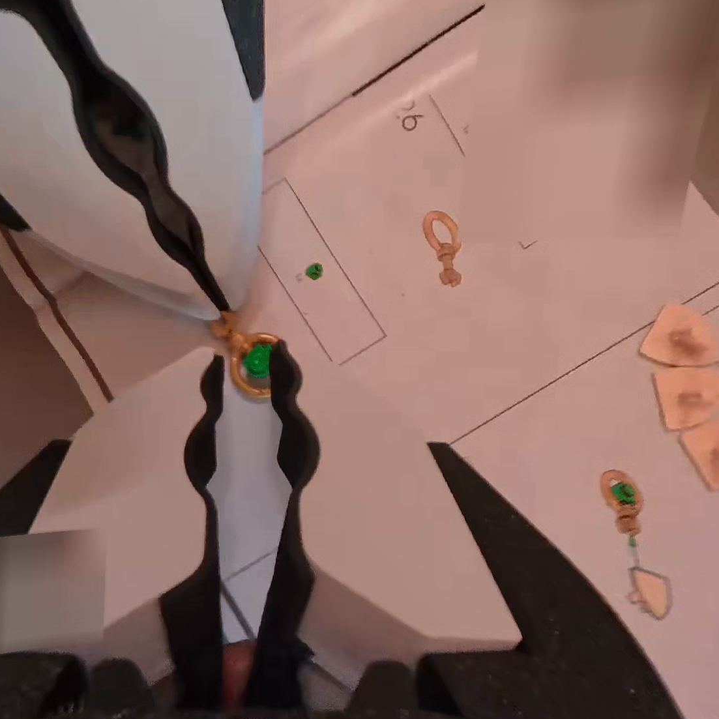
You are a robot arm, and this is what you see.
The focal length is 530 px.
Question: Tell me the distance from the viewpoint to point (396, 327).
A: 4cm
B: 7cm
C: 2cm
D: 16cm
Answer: D

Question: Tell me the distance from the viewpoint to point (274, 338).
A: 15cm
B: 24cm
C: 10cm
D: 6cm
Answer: A

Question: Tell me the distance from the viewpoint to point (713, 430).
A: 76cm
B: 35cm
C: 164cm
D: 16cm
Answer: D

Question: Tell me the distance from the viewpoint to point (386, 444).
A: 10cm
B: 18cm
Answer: A

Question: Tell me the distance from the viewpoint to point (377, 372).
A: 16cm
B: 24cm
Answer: A

